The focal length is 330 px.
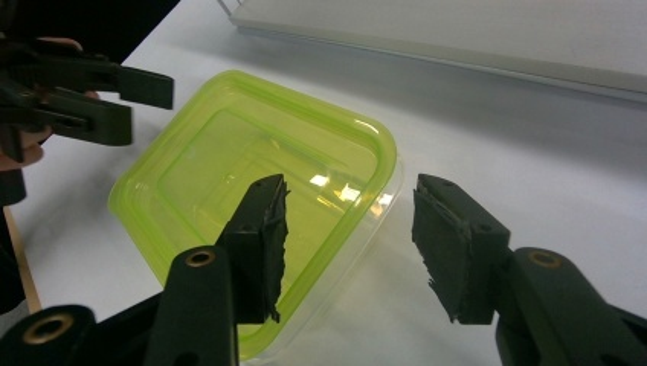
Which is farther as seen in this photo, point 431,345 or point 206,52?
point 206,52

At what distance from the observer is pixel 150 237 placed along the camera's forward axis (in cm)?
18.4

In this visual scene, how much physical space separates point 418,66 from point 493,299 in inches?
6.90

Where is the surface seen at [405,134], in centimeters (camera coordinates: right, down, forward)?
(4.8, -2.8, 19.2)

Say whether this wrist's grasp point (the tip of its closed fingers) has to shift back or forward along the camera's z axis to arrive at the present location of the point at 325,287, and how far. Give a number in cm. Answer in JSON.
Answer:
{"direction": "forward", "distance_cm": 5.7}

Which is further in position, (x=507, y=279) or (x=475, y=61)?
(x=475, y=61)

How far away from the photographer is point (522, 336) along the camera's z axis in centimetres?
6.1

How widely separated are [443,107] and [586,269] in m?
0.104

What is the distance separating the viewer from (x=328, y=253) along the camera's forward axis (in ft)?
0.455

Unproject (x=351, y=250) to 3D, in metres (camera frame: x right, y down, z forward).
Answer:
(0.015, 0.035, 0.172)

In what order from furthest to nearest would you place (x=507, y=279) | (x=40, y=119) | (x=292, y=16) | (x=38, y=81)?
(x=292, y=16) → (x=38, y=81) → (x=40, y=119) → (x=507, y=279)

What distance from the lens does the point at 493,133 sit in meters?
0.169

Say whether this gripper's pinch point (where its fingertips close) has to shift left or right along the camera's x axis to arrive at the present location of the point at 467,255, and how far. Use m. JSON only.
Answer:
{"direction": "right", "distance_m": 0.022}

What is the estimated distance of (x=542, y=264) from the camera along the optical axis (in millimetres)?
63

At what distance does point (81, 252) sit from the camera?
10.68 inches

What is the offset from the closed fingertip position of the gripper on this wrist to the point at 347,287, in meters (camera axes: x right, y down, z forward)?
(0.003, 0.046, 0.052)

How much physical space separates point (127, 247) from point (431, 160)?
227 millimetres

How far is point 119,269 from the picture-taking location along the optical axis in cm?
24.3

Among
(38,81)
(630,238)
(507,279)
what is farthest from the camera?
(38,81)

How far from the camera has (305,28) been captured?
0.264 m

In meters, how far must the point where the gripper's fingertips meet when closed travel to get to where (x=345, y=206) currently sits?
0.073

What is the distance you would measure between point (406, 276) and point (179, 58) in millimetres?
339

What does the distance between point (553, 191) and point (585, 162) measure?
0.063ft

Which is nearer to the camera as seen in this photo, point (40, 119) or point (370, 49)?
point (40, 119)

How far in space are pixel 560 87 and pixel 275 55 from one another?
212mm

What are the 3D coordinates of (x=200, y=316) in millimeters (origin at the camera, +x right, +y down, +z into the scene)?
(-20, 22, 54)

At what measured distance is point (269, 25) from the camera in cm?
29.5
